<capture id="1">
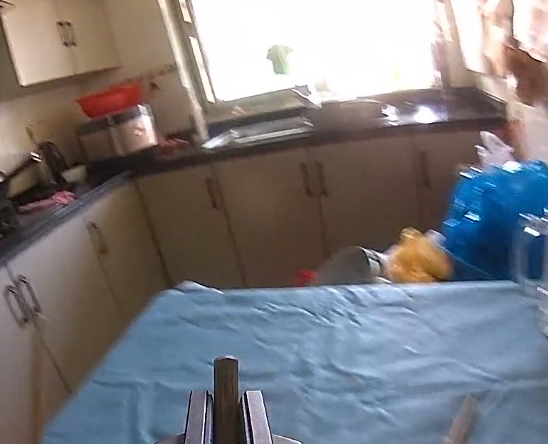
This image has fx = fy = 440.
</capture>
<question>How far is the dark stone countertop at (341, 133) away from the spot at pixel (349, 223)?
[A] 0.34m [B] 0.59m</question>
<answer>A</answer>
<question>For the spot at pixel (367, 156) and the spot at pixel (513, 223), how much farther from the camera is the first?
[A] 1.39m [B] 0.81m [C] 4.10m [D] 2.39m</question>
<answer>B</answer>
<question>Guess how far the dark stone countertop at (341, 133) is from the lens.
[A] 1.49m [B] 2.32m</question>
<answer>A</answer>
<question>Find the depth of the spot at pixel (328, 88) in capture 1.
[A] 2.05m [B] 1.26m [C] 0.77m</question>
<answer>A</answer>
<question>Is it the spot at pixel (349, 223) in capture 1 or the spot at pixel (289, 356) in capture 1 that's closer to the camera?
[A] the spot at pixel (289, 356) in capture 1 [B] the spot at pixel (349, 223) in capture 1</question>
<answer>A</answer>
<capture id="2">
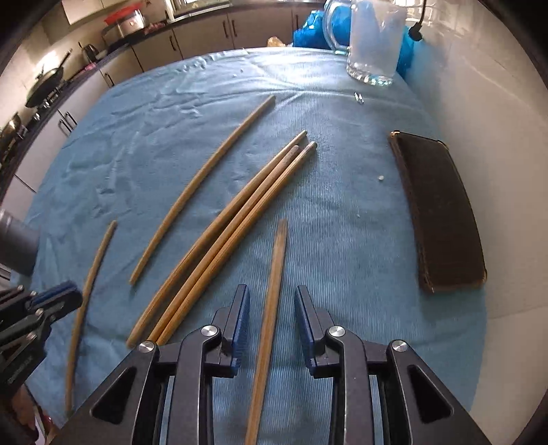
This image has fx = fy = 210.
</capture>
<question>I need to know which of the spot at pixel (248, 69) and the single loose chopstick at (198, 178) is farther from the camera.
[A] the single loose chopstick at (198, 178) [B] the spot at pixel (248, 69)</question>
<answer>B</answer>
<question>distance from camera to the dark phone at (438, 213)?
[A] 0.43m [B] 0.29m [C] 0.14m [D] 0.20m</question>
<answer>C</answer>
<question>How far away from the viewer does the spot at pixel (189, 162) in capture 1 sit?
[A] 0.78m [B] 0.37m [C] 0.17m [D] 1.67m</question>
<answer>D</answer>
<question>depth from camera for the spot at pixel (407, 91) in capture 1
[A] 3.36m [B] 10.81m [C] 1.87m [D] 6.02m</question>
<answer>C</answer>
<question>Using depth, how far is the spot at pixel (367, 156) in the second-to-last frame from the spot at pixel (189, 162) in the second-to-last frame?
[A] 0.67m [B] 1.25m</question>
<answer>A</answer>
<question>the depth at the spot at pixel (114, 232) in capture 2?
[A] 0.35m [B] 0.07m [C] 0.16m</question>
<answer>C</answer>
